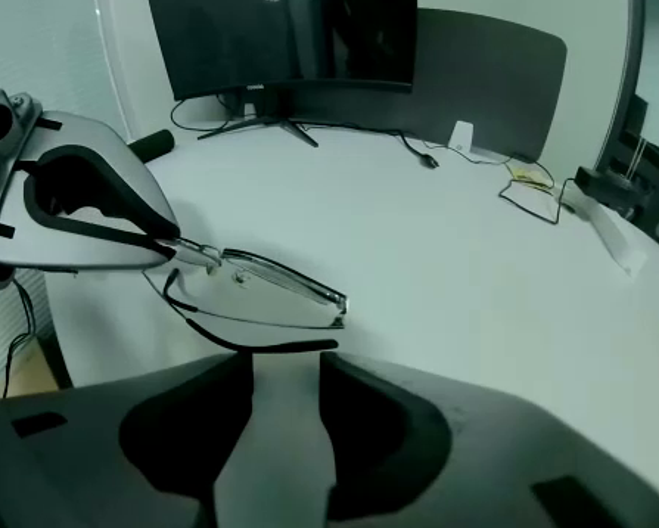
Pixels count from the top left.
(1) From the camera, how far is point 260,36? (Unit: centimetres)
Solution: 29.5cm.
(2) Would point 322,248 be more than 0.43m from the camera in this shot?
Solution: No.
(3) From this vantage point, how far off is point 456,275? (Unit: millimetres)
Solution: 182mm.
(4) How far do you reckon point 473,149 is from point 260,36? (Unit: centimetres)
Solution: 48.5cm.
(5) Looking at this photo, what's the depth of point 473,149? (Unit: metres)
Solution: 0.400m.
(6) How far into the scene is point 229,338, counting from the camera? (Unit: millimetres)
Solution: 131mm.
